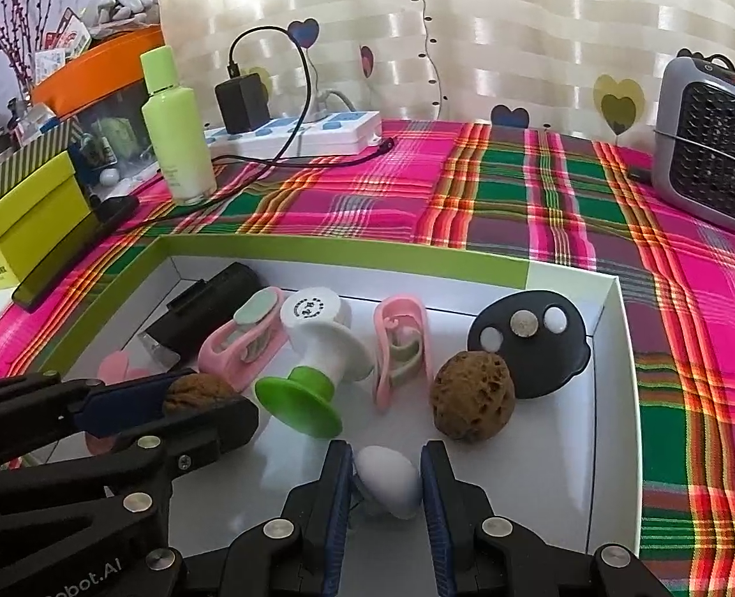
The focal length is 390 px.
closer to camera (point (544, 409) vs the green-rimmed white tray at (360, 259)) = Point (544, 409).
farther item, point (279, 430) vs the white egg at (389, 480) = Point (279, 430).
point (75, 361) depth from viewpoint = 159mm.
camera range to point (242, 551) = 64mm.
